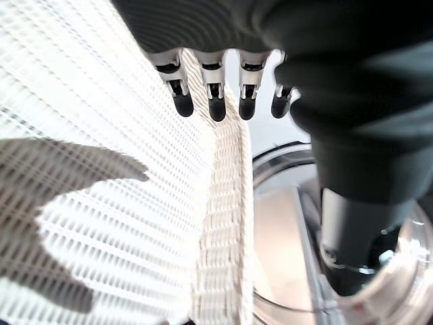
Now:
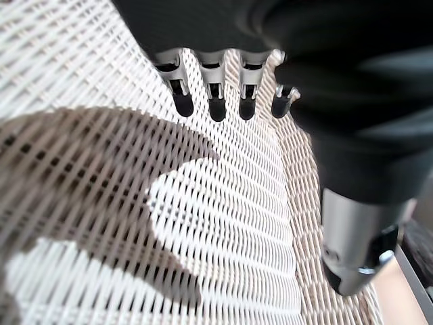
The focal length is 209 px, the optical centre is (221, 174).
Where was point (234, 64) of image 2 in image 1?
hidden
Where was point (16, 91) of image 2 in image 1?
out of view
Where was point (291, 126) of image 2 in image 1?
[223, 126]
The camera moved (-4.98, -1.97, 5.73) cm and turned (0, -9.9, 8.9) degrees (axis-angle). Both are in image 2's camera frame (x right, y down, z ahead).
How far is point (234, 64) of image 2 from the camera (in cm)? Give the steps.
In image 1: hidden, so can't triangulate
Estimated depth: about 24.9 cm
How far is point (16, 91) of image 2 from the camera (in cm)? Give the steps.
In image 1: out of view, so can't triangulate
Estimated depth: about 9.2 cm
